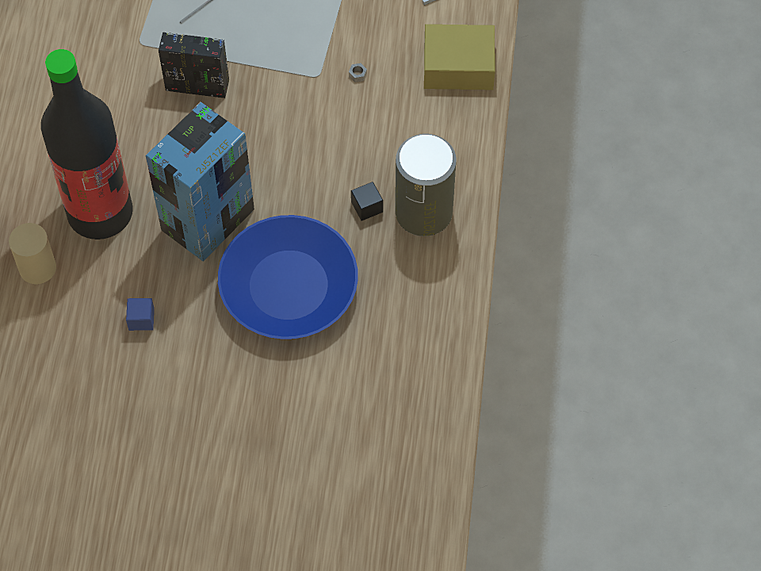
Estimate, in the real 3D scene, the distance from the box at column 459, row 56 to the cube at column 139, row 314. Measure in m. 0.49m
Tell me how far into the scene the cube at column 139, row 314 sits, measured from the camera. Measure in m. 2.08m
I'd like the distance from the camera to point column 281, row 441. Measure in m. 2.04m
I need to know: is the can at column 425, row 184 over 1m from the camera? Write 1 for yes and 0 for no. 1
